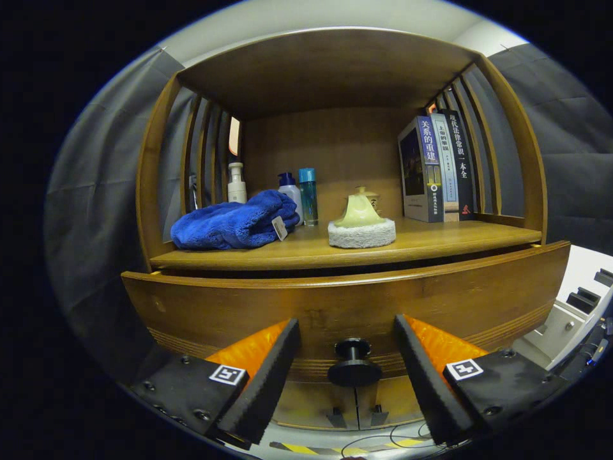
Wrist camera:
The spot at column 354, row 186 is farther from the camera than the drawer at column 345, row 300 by 0.400 metres.
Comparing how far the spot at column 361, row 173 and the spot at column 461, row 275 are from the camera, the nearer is the spot at column 461, row 275.
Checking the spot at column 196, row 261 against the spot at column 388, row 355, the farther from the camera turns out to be the spot at column 196, row 261.
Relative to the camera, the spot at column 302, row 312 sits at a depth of 0.146 metres.
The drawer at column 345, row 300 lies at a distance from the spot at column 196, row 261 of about 0.193 metres.
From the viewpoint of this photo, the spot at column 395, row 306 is 0.135 metres away.
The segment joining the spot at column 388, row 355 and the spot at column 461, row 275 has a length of 0.101 metres.
